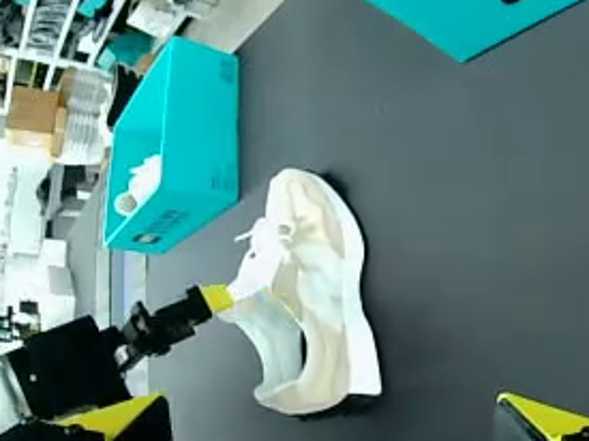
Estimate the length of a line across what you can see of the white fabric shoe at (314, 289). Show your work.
Physical size ≈ 12.8 cm
Endpoints: (236, 299), (358, 284)
Apparent size = sqrt((358 - 236)^2 + (299 - 284)^2) = 123 px
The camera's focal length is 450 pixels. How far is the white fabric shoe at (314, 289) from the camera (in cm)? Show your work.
Depth = focal length * physical size / apparent size = 450 * 12.8 / 123 = 46.8 cm
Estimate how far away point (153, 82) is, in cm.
81.7
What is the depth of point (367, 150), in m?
0.506
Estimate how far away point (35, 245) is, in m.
3.970
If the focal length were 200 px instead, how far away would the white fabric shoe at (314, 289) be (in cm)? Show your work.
Depth = focal length * physical size / apparent size = 200 * 12.8 / 123 = 20.8 cm
